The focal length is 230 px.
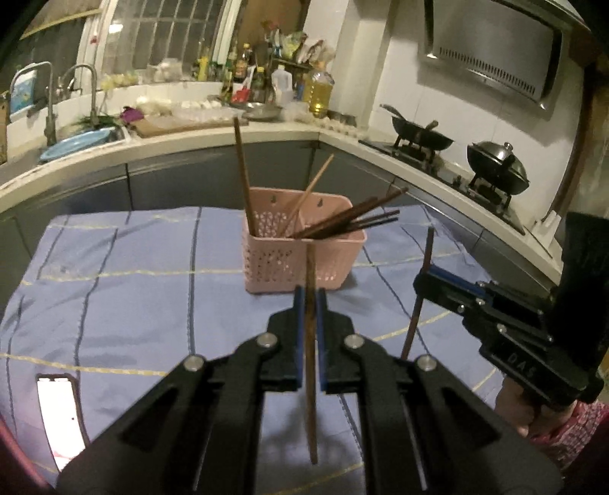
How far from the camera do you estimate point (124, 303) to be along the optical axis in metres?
0.236

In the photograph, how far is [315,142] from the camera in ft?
3.084

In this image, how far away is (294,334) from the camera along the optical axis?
0.084 m

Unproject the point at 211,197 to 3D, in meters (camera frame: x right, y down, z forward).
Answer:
(-0.311, -0.140, 0.701)

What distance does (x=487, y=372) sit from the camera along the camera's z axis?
0.893 ft

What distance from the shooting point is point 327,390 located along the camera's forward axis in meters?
0.065

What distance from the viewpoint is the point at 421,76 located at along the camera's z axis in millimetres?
950

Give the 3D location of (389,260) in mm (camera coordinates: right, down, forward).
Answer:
(168, 41, 467)

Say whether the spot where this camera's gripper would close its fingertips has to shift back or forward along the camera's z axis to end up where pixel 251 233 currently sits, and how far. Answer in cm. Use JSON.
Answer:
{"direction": "forward", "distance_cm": 13.6}

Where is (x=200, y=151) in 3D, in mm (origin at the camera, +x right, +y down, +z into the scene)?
(-311, -258, 591)

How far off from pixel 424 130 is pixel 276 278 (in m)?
0.833

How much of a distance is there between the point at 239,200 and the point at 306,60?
911 millimetres

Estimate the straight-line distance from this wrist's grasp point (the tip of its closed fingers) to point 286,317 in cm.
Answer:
3.7

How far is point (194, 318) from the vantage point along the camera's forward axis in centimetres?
26.3

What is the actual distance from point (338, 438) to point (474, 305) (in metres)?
0.206

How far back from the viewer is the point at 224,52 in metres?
0.891

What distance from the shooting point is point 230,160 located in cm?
68.7

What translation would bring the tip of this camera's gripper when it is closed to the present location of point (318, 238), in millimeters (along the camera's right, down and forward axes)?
(13, -38, 160)

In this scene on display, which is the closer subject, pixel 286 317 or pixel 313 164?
pixel 286 317

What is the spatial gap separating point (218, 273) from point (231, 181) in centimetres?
48.3

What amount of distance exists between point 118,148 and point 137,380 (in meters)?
0.528

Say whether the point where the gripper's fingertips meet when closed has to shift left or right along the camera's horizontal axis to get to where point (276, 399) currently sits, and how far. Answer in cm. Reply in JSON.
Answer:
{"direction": "left", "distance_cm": 3.4}

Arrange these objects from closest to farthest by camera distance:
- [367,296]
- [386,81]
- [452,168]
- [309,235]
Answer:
[309,235] < [367,296] < [452,168] < [386,81]

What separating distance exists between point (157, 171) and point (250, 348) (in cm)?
63.0

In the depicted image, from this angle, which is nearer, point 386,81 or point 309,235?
point 309,235

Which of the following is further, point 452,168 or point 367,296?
point 452,168

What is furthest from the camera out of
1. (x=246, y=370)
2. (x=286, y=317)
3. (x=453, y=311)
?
(x=453, y=311)
